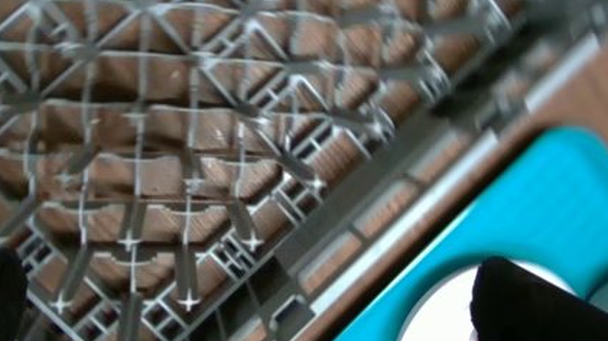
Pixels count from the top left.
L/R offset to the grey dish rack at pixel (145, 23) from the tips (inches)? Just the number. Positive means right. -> -3.0
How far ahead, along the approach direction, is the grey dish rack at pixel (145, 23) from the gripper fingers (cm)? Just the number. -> 25.9
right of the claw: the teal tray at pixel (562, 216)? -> yes
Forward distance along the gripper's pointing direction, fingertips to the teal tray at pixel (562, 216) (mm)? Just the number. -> 269
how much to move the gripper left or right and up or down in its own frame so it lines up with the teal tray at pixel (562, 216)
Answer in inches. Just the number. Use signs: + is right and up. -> [11.2, -8.0]
